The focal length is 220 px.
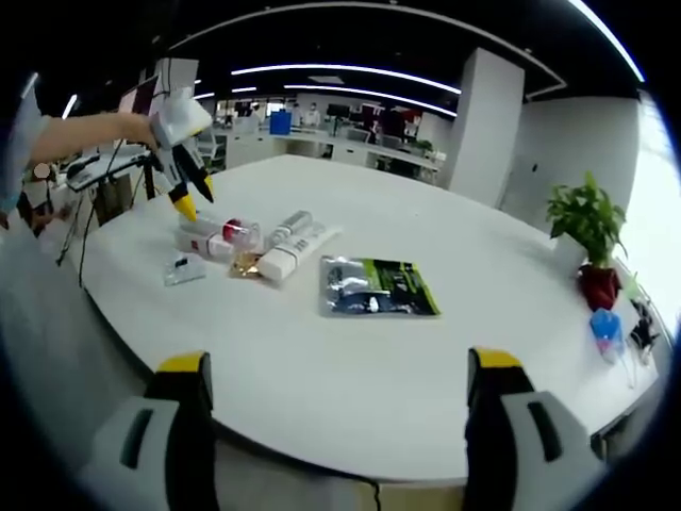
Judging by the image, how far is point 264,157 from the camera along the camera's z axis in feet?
8.250

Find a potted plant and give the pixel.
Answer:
(585,228)

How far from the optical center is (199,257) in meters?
0.292

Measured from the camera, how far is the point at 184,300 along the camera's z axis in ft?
0.720

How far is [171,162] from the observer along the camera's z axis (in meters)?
0.235

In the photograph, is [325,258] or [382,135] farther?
[382,135]

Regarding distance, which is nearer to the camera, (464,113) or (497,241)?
(497,241)

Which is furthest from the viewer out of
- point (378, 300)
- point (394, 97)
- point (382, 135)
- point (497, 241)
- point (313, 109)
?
point (313, 109)

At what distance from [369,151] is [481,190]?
144.8cm

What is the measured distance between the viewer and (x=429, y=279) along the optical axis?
1.095 ft

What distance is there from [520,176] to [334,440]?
3359mm

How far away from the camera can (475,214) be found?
75.0cm

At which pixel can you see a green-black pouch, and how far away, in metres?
(378, 287), 0.294 metres

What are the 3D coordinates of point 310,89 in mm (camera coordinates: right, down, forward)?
(-656, -3829, 4150)

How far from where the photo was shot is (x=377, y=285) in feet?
0.974

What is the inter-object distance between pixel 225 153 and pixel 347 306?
3.441 metres

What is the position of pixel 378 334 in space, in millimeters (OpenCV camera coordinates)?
(44, 88, 231)

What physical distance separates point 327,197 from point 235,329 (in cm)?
45.2

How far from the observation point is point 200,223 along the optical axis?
315mm
